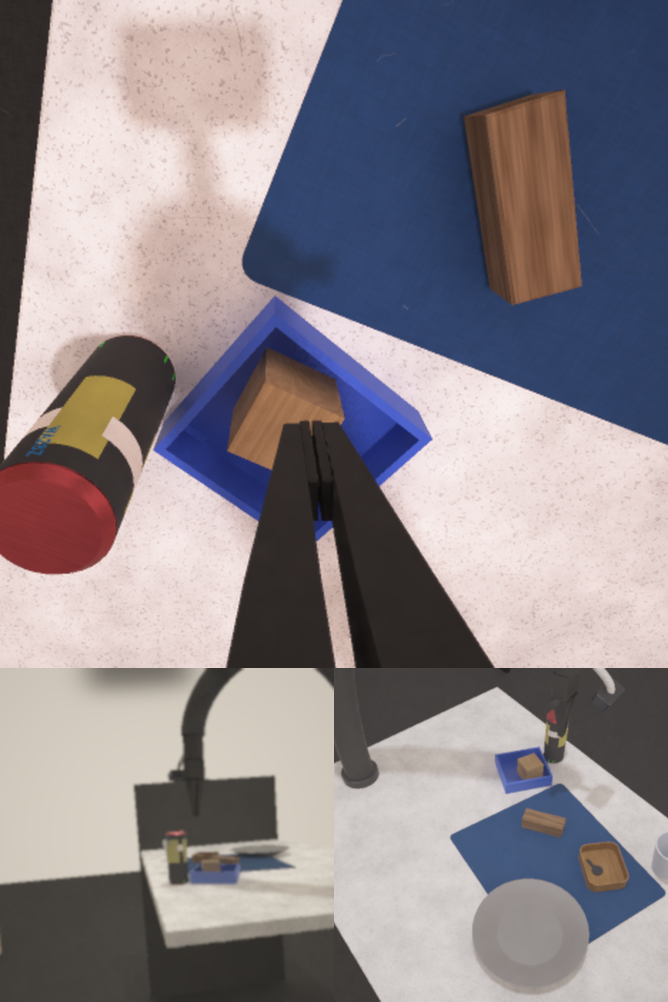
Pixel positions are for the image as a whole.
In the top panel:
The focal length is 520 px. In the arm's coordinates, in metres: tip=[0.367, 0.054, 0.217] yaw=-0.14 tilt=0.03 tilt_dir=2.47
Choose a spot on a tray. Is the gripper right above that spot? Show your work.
Tray: pixel (214, 420)
Going straight down, the gripper lands at: (292, 272)
Error right in the picture ≈ -0.051 m
Error up in the picture ≈ -0.092 m
Picture right, in the arm's axes = (cos(yaw), sin(yaw)) = (cos(-0.14), sin(-0.14)) = (0.990, -0.140)
Picture up, in the arm's axes = (-sin(yaw), cos(yaw)) = (0.140, 0.990)
Move = error right × picture right + error up × picture up = -0.051 × (0.990, -0.140) + (-0.092) × (0.140, 0.990) = (-0.063, -0.084) m
Goal = tip + move = (0.367, 0.054) + (-0.063, -0.084) = (0.304, -0.030) m
Distance to move = √((-0.063)² + (-0.084)²) = 0.105 m
Lined up (within 0.02 m)? 0.105 ≥ 0.02, so no
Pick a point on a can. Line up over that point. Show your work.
Can: pixel (79, 461)
Going straight down, the gripper lands at: (292, 272)
Error right in the picture ≈ -0.084 m
Error up in the picture ≈ -0.037 m
Picture right, in the arm's axes = (cos(yaw), sin(yaw)) = (cos(-0.14), sin(-0.14)) = (0.990, -0.140)
Picture up, in the arm's axes = (-sin(yaw), cos(yaw)) = (0.140, 0.990)
Move = error right × picture right + error up × picture up = -0.084 × (0.990, -0.140) + (-0.037) × (0.140, 0.990) = (-0.088, -0.025) m
Goal = tip + move = (0.367, 0.054) + (-0.088, -0.025) = (0.279, 0.029) m
Distance to move = √((-0.088)² + (-0.025)²) = 0.091 m
Lined up before moving (within 0.02 m)? 0.091 ≥ 0.02, so no
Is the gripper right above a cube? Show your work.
Cube: pixel (277, 404)
Going straight down, the gripper lands at: (292, 272)
Error right in the picture ≈ -0.010 m
Error up in the picture ≈ -0.057 m
Picture right, in the arm's axes = (cos(yaw), sin(yaw)) = (cos(-0.14), sin(-0.14)) = (0.990, -0.140)
Picture up, in the arm's axes = (-sin(yaw), cos(yaw)) = (0.140, 0.990)
Move = error right × picture right + error up × picture up = -0.010 × (0.990, -0.140) + (-0.057) × (0.140, 0.990) = (-0.018, -0.055) m
Goal = tip + move = (0.367, 0.054) + (-0.018, -0.055) = (0.349, -0.001) m
Distance to move = √((-0.018)² + (-0.055)²) = 0.058 m
Lined up (within 0.02 m)? 0.058 ≥ 0.02, so no
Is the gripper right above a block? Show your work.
Block: pixel (526, 196)
Going straight down, the gripper lands at: (292, 272)
Error right in the picture ≈ 0.107 m
Error up in the picture ≈ 0.041 m
Picture right, in the arm's axes = (cos(yaw), sin(yaw)) = (cos(-0.14), sin(-0.14)) = (0.990, -0.140)
Picture up, in the arm's axes = (-sin(yaw), cos(yaw)) = (0.140, 0.990)
Move = error right × picture right + error up × picture up = 0.107 × (0.990, -0.140) + 0.041 × (0.140, 0.990) = (0.112, 0.026) m
Goal = tip + move = (0.367, 0.054) + (0.112, 0.026) = (0.479, 0.080) m
Distance to move = √(0.112² + 0.026²) = 0.115 m
Lined up (within 0.02 m)? 0.115 ≥ 0.02, so no
